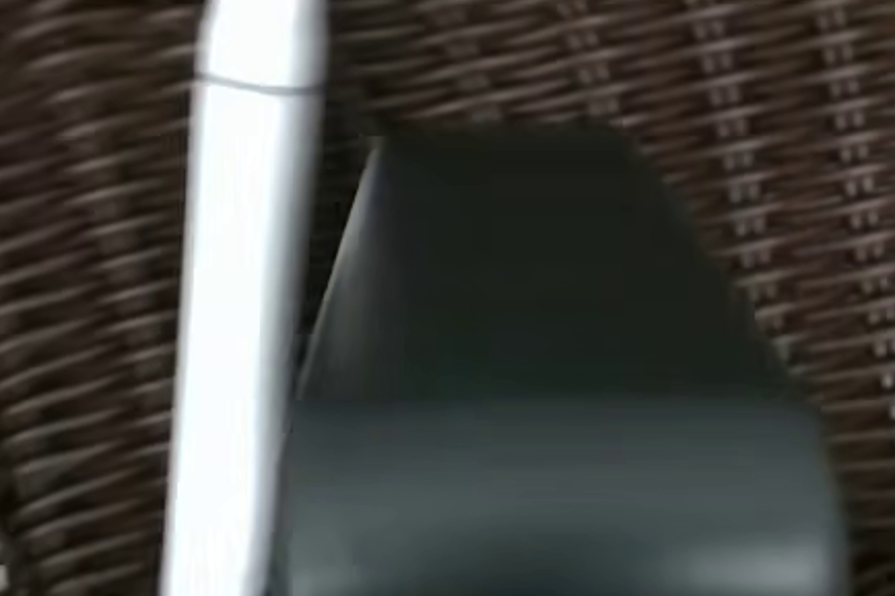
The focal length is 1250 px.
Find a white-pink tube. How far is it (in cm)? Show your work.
Pixel: (244, 328)
Edge pixels: (180, 300), (297, 310)
Size in pixels = √((297 - 180)² + (310 - 300)²) = 117 px
Physical size ≈ 1.9 cm
Distance from the camera = focal length × physical size / size in pixels = 1250 × 1.9 / 117 = 20.3 cm
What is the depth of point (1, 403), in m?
0.232
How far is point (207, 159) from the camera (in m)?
0.197
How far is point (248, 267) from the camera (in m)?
0.200
